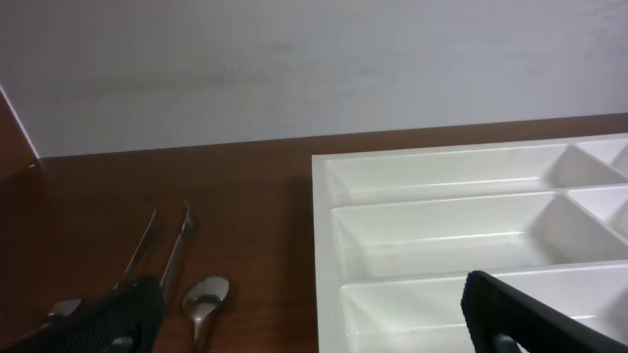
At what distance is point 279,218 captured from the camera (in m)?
0.410

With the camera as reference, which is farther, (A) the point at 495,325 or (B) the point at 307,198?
(B) the point at 307,198

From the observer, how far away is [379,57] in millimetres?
568

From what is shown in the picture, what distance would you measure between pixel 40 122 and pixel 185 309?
557 mm

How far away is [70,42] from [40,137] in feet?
0.673

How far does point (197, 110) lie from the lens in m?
0.601

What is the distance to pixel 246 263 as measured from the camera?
0.344 metres

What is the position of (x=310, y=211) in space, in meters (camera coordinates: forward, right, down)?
(0.417, -0.007, 0.044)

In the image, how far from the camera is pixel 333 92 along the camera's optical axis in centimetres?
59.4

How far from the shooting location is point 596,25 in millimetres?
546

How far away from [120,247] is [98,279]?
5.0 centimetres

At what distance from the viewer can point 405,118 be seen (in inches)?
24.43

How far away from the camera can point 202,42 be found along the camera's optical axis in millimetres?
549

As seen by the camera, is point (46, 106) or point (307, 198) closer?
point (307, 198)

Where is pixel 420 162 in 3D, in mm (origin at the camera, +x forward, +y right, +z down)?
(433, 142, -21)

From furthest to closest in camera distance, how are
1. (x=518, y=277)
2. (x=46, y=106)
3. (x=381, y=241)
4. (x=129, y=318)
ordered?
(x=46, y=106), (x=381, y=241), (x=518, y=277), (x=129, y=318)

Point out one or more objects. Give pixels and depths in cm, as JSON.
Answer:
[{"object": "spoon", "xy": [204, 300], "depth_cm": 30.0}]

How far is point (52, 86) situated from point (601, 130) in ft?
3.255
